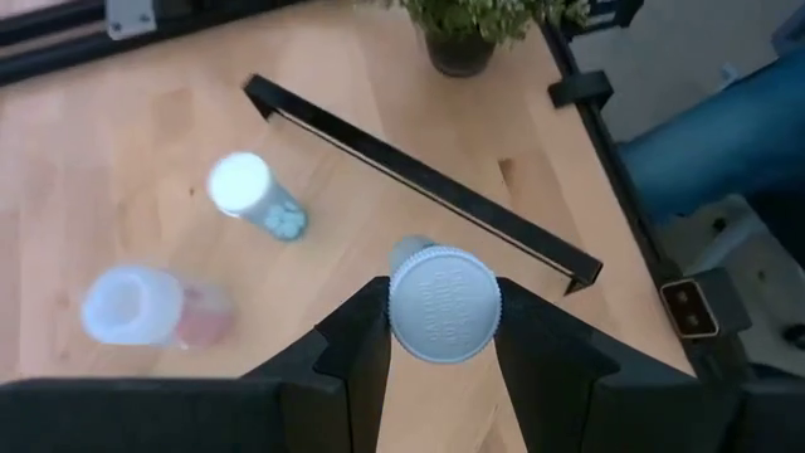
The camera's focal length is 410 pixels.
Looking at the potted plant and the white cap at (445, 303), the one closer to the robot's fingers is the white cap.
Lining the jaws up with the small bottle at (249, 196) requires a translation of 7.6 centimeters to the left and 1.0 centimeters up.
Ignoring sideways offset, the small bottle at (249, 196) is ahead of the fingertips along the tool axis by 6.8 centimeters.
